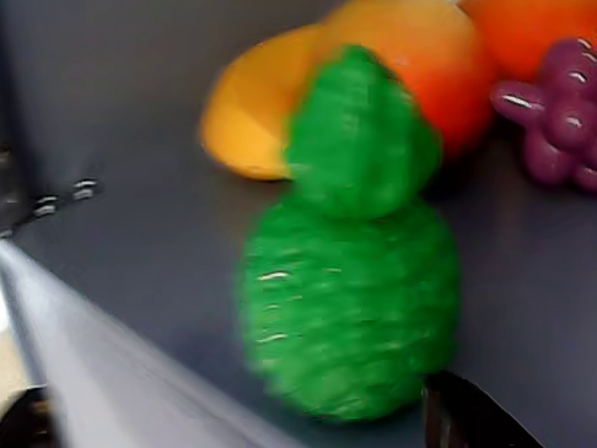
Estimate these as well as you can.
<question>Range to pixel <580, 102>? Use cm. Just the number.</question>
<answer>25.0</answer>
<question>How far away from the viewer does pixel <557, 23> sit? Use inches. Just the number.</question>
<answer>10.9</answer>
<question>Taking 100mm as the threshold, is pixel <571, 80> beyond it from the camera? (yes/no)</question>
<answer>Yes.</answer>
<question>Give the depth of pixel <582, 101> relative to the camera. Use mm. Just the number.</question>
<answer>251</answer>
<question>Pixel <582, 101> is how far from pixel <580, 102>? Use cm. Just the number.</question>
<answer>0.1</answer>
